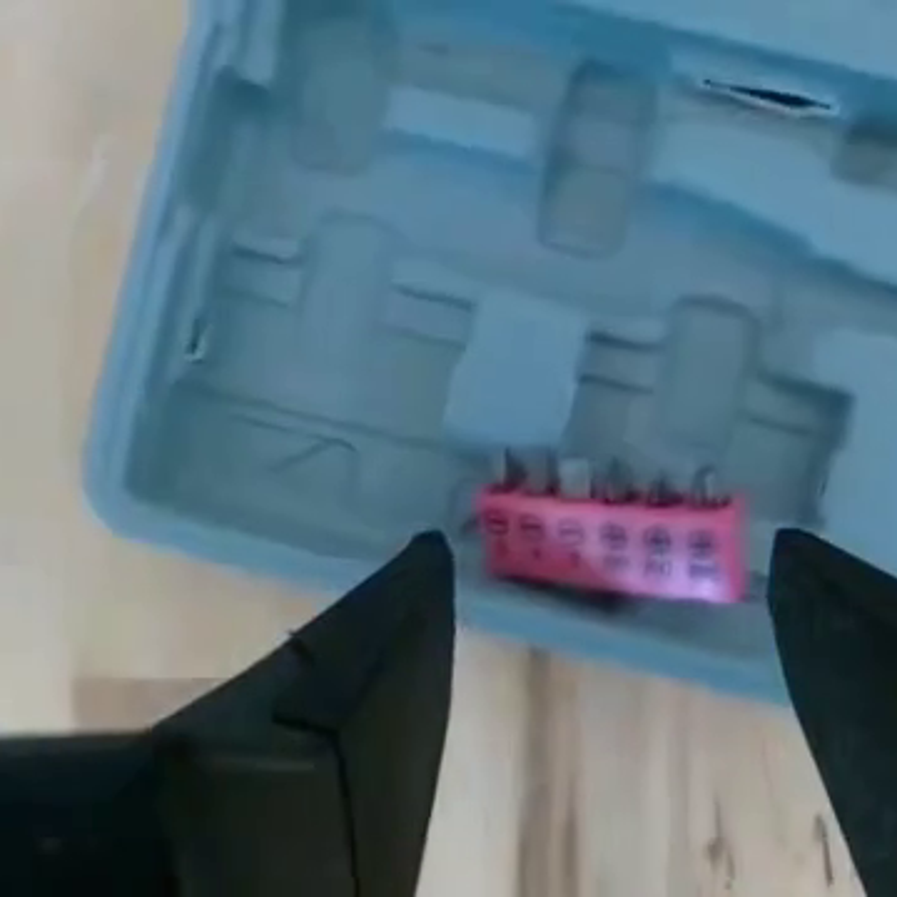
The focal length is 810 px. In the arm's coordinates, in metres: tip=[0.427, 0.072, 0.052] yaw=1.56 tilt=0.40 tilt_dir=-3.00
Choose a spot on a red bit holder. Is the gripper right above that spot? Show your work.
Red bit holder: pixel (636, 549)
Where the gripper would land: (619, 562)
Gap right in the image ≈ 0.003 m
Gap up in the image ≈ 0.003 m
Image right, in the arm's axes = (cos(yaw), sin(yaw)) = (cos(1.56), sin(1.56)) = (0.011, 1.000)
Image up, in the arm's axes = (-sin(yaw), cos(yaw)) = (-1.000, 0.011)
Move = gap right × image right + gap up × image up = 0.003 × (0.011, 1.000) + 0.003 × (-1.000, 0.011) = (-0.003, 0.003) m
Goal = tip + move = (0.427, 0.072) + (-0.003, 0.003) = (0.424, 0.075) m
Distance to move = √((-0.003)² + 0.003²) = 0.004 m
Lined up (within 0.02 m)? 0.004 < 0.02, so yes
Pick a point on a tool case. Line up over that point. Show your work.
Tool case: pixel (858, 250)
Where the gripper would land: (619, 562)
Gap right in the image ≈ 0.044 m
Gap up in the image ≈ 0.057 m
Image right, in the arm's axes = (cos(yaw), sin(yaw)) = (cos(1.56), sin(1.56)) = (0.011, 1.000)
Image up, in the arm's axes = (-sin(yaw), cos(yaw)) = (-1.000, 0.011)
Move = gap right × image right + gap up × image up = 0.044 × (0.011, 1.000) + 0.057 × (-1.000, 0.011) = (-0.057, 0.045) m
Goal = tip + move = (0.427, 0.072) + (-0.057, 0.045) = (0.370, 0.117) m
Distance to move = √((-0.057)² + 0.045²) = 0.073 m
Lined up before moving (within 0.02 m)? 0.073 ≥ 0.02, so no
